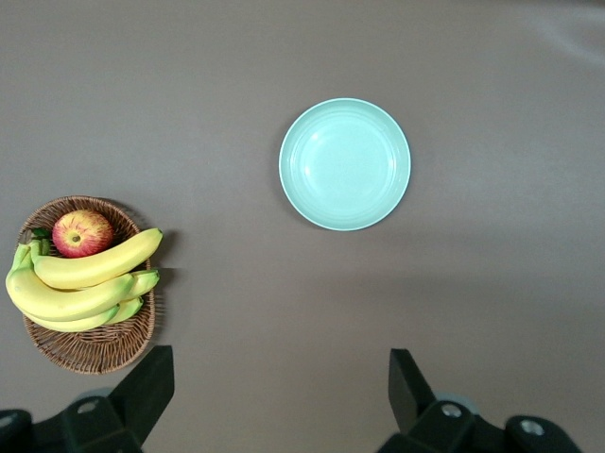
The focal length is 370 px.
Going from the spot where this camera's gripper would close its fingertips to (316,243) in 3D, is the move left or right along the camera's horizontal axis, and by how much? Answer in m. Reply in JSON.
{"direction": "right", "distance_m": 0.027}

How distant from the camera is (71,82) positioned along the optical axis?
1.829 feet

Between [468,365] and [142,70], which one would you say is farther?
[468,365]

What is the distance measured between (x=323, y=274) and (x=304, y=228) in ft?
0.26

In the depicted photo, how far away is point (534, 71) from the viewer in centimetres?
56.6

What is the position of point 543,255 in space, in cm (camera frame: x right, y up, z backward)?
(38.8, -4.0, -59.4)

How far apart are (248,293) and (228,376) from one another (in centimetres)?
14.6

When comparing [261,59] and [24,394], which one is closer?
[261,59]

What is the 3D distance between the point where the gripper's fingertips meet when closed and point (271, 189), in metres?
0.43

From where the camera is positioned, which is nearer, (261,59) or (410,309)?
(261,59)

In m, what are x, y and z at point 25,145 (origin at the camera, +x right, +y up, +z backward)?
(-0.435, 0.132, -0.565)

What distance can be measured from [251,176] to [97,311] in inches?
11.44

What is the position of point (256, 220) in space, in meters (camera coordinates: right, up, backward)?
(-0.077, 0.016, -0.581)

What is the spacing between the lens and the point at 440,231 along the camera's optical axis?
587 millimetres

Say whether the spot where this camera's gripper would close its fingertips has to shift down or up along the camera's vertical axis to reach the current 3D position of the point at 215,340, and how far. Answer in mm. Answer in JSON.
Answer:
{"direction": "down", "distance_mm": 118}

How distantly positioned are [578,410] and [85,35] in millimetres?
1003

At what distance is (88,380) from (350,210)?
51.4 centimetres

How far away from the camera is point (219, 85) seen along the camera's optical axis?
56.2cm

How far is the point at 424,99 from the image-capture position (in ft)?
1.86

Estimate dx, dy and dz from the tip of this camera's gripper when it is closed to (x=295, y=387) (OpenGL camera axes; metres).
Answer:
(-0.006, -0.200, -0.444)

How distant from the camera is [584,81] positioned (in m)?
0.57

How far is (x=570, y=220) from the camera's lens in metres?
0.59

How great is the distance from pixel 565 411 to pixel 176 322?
2.211ft

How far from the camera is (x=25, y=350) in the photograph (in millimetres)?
595

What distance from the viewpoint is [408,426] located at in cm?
11.6
